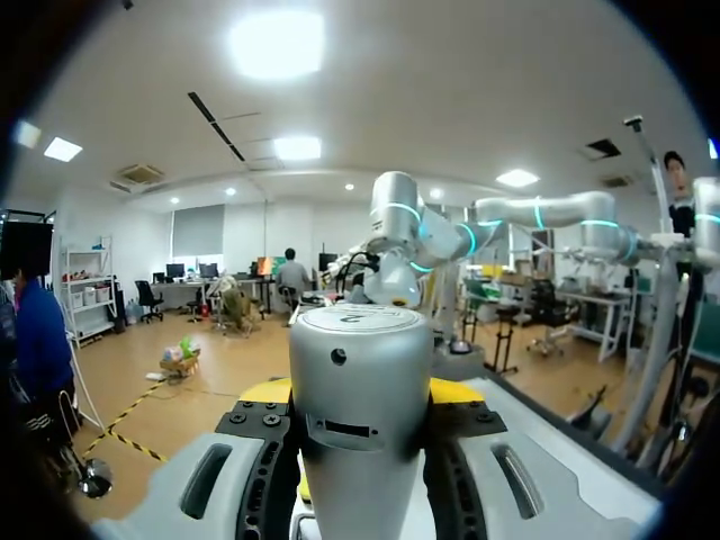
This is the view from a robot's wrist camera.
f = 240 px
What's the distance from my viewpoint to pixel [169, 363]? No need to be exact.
162 centimetres
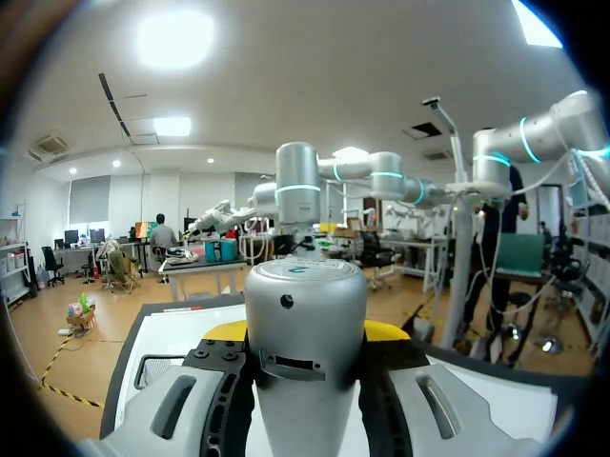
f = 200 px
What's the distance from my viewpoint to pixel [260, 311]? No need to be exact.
7 centimetres
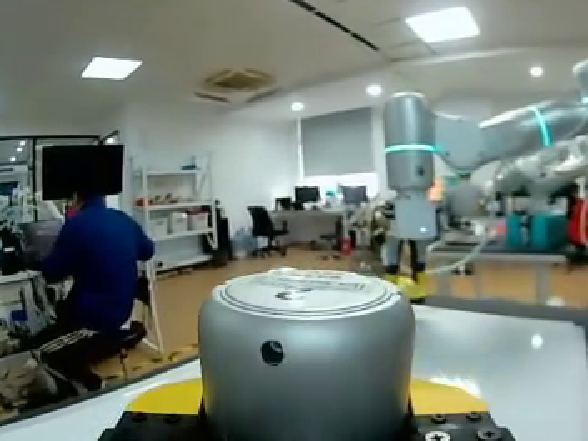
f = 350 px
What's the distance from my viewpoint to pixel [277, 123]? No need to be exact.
619 centimetres
